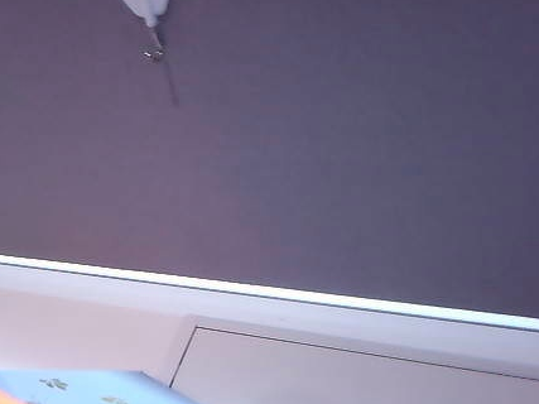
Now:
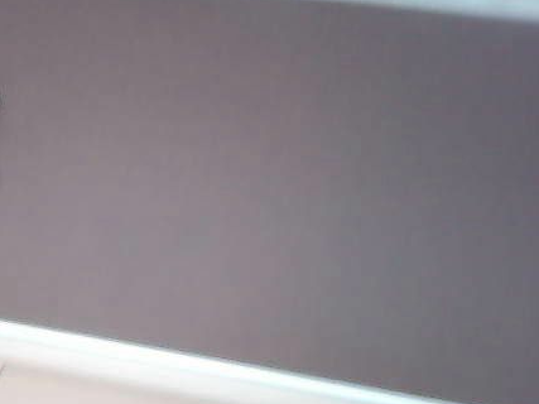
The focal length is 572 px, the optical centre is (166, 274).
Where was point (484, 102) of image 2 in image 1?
out of view
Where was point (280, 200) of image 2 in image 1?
out of view
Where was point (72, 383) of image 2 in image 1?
[279, 342]
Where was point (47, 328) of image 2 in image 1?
[241, 279]
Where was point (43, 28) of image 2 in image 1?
out of view
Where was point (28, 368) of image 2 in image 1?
[223, 326]
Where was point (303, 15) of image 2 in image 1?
out of view
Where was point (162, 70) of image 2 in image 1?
out of view
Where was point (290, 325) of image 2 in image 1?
out of view
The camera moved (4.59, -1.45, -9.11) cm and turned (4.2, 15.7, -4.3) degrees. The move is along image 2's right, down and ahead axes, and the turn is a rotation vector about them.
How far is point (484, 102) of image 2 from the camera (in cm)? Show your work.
Same point in image 1: out of view, so can't triangulate
Depth ≈ 34.2 cm
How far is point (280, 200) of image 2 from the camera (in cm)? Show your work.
Same point in image 1: out of view, so can't triangulate
Depth ≈ 40.9 cm
